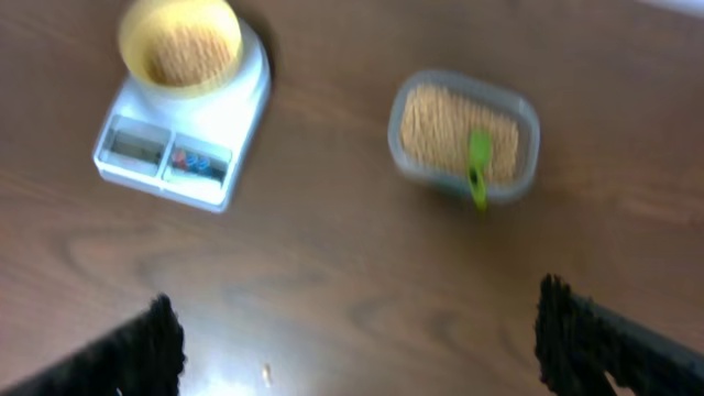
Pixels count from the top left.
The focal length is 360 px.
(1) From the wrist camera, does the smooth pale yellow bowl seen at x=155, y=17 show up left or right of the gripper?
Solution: left
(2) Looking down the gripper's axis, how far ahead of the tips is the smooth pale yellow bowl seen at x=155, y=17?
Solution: 35.1cm
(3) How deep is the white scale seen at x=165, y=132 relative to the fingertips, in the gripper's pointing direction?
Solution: 32.0cm
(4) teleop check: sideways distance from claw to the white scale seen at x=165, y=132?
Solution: left 20.8cm
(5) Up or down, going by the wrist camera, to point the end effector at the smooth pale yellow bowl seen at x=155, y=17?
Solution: up
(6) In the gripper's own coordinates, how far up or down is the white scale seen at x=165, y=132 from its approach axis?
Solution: down 3.0cm
